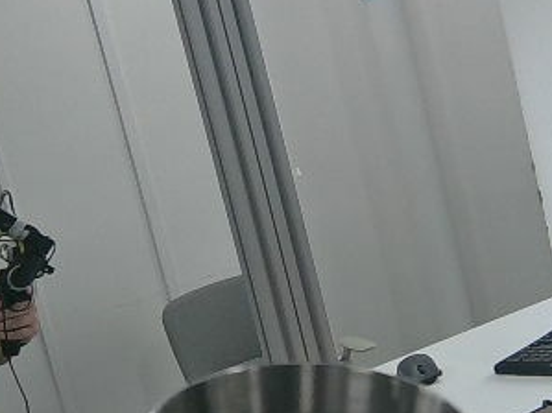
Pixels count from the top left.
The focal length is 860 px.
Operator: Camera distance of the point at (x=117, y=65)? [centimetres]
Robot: 270.6 centimetres
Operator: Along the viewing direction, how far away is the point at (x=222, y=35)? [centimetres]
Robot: 74.5 centimetres
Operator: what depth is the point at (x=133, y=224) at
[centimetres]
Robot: 269.8 centimetres
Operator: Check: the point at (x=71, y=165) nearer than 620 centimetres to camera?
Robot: yes
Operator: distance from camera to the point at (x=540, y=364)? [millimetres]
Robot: 1347 millimetres
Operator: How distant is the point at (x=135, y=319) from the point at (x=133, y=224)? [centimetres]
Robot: 30.4 centimetres
